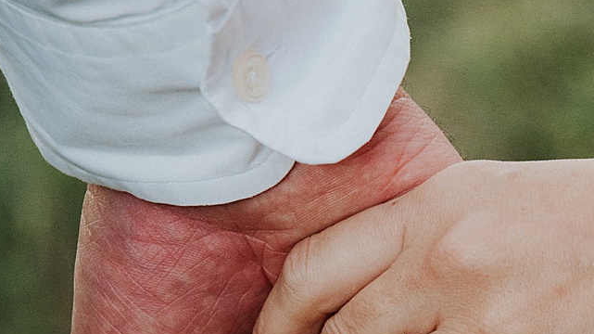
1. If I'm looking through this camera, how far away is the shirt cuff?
Approximately 57.7 cm.
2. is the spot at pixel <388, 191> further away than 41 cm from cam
Yes.
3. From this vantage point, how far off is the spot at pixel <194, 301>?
Approximately 65.2 cm.
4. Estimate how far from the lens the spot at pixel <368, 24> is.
Approximately 60.7 cm.
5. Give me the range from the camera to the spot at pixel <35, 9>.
Approximately 56.8 cm.
